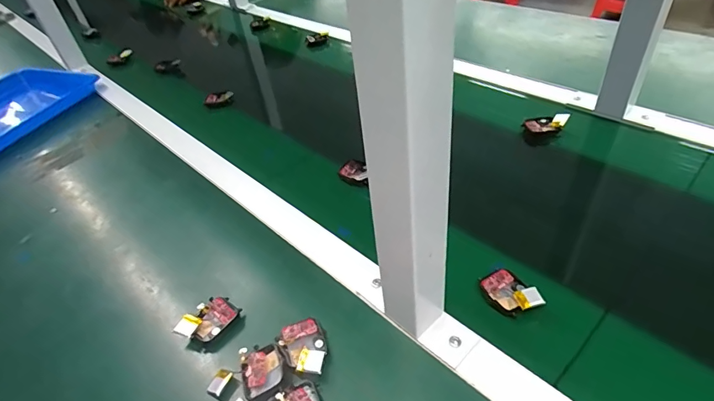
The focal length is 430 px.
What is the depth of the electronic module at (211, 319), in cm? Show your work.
Endpoints: (187, 337), (229, 298)
True size ≈ 5.5 cm
Apparent size = √((229 − 187)² + (337 − 298)²) = 57 px
Depth = focal length × true size / apparent size = 430 × 5.5 / 57 = 41.5 cm
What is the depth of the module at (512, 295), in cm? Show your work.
Endpoints: (486, 275), (538, 307)
True size ≈ 5.7 cm
Apparent size = √((538 − 486)² + (307 − 275)²) = 61 px
Depth = focal length × true size / apparent size = 430 × 5.7 / 61 = 40.2 cm
